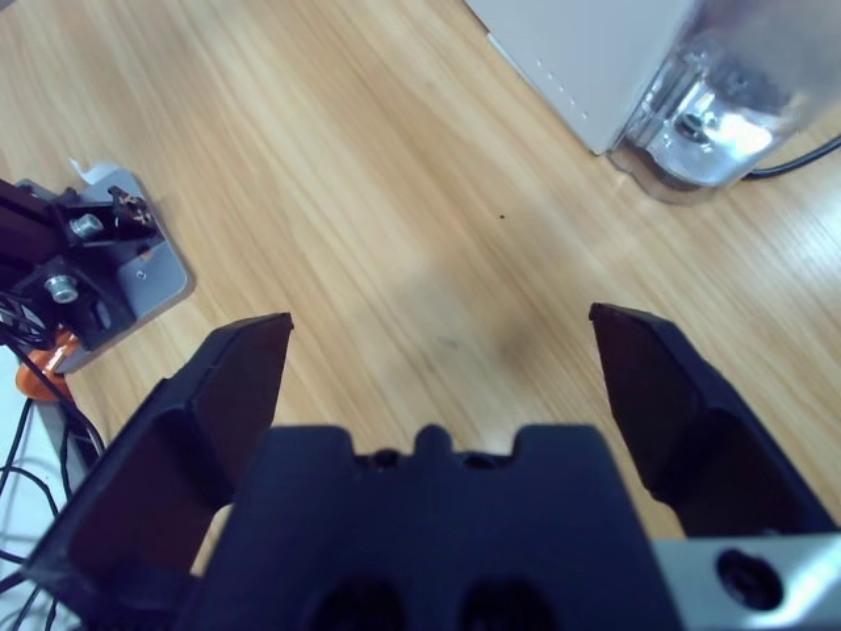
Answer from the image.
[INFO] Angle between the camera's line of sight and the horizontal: 76 deg
